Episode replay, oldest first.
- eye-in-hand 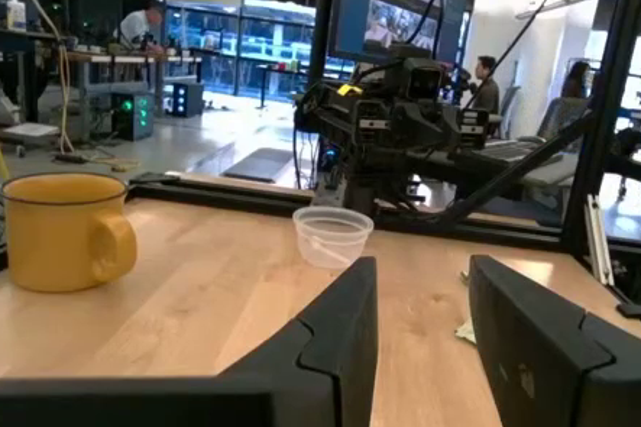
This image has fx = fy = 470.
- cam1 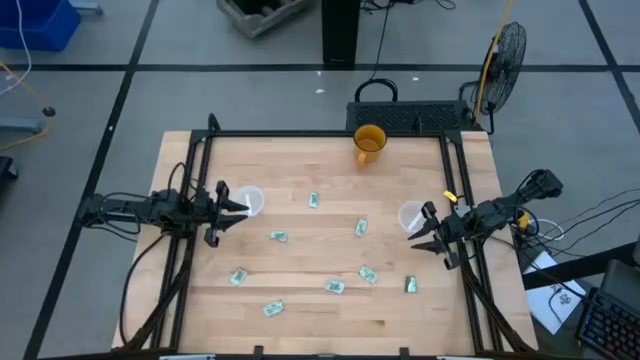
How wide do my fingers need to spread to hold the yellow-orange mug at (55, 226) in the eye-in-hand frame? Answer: Best guess: 11.4 centimetres.
